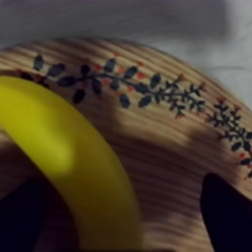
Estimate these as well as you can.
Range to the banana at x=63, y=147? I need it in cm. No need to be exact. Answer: It's roughly 9 cm from the lens.
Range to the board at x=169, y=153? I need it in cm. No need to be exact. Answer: It's roughly 14 cm from the lens.
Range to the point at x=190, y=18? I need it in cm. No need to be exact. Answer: It's roughly 14 cm from the lens.
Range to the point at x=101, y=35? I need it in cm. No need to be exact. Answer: It's roughly 13 cm from the lens.
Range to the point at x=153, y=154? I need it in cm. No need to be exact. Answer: It's roughly 14 cm from the lens.
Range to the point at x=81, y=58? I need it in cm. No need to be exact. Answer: It's roughly 12 cm from the lens.
